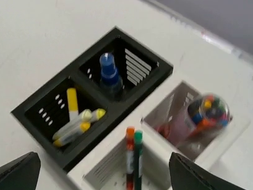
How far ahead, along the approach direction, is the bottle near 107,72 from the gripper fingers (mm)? 166 millimetres
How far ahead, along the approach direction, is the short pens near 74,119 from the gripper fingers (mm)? 131 millimetres
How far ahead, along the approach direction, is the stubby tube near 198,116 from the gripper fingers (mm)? 95 millimetres
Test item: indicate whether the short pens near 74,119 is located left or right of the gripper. Left
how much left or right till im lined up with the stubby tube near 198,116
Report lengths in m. Right by 0.095 metres
